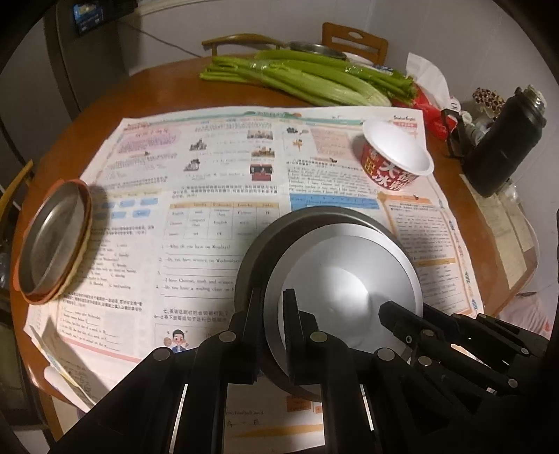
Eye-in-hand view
[request] Which object lies further away from the lens, the spot at pixel [375, 74] or the spot at pixel [351, 326]?
[reply] the spot at pixel [375, 74]
[request] Which object lies further away from the lens, the spot at pixel [233, 173] or the spot at pixel [331, 152]?
[reply] the spot at pixel [331, 152]
[request] Which object lies further away from the lens, the spot at pixel [380, 247] or the spot at pixel [403, 220]?
[reply] the spot at pixel [403, 220]
[request] From this vantage point, how far off is the spot at pixel [383, 194]? Roughly is fine. Spell it out.
[reply] ten inches
[request] how far between the spot at pixel [383, 194] and the spot at pixel [233, 173]
Roughly is fine. Spell it out.
[reply] seven inches
